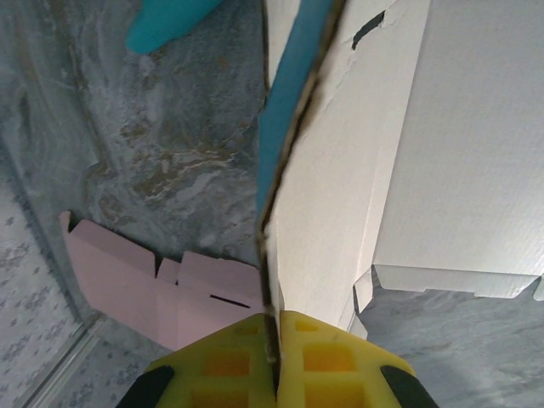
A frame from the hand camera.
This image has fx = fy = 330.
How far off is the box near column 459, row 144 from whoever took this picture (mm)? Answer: About 200 millimetres
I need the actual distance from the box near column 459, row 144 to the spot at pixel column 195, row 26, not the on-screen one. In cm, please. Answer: About 18.8 centimetres
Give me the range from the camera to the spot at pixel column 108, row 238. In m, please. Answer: About 0.413 metres
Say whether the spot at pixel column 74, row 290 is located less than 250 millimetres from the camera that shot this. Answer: Nope
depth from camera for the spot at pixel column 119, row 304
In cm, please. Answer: About 50.3 centimetres
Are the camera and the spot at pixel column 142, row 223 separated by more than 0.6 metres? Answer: Nope
